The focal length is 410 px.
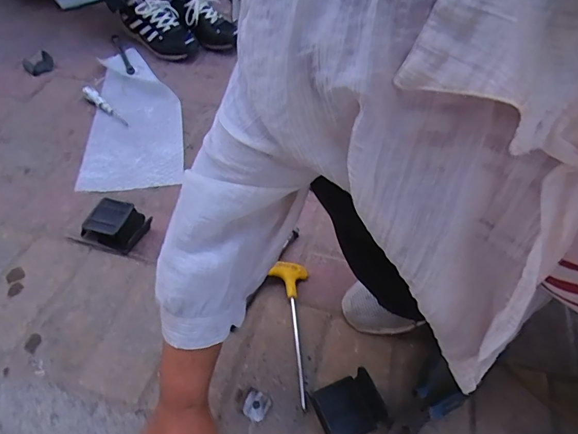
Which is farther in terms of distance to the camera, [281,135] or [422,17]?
[281,135]

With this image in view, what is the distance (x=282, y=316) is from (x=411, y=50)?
1.539 ft

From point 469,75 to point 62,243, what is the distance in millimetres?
675

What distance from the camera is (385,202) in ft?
0.785

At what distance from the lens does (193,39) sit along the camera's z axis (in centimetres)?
100.2

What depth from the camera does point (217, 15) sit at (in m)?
1.019

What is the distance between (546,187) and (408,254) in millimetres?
89

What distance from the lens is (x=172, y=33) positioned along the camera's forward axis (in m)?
0.996

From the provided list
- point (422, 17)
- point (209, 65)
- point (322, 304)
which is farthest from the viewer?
point (209, 65)

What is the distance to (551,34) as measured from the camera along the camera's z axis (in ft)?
0.488

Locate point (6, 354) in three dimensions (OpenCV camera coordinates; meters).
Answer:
(-0.389, 0.191, 0.564)

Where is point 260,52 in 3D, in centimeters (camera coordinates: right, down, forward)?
(-1.7, -9.6, 23.8)

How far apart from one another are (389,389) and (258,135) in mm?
415

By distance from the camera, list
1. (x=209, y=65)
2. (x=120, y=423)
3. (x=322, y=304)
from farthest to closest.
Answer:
(x=209, y=65)
(x=322, y=304)
(x=120, y=423)

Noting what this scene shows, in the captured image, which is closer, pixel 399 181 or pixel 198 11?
pixel 399 181

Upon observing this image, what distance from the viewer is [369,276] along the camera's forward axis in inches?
22.28

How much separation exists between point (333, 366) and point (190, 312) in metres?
0.266

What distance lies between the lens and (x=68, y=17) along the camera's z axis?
3.168 ft

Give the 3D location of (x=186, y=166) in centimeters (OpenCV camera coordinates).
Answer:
(-19.9, -9.9, 79.4)

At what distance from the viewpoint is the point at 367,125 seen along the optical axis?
20.7 centimetres

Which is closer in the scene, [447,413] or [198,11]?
[447,413]

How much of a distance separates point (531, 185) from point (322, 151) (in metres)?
0.112

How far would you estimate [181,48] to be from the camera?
3.290 feet
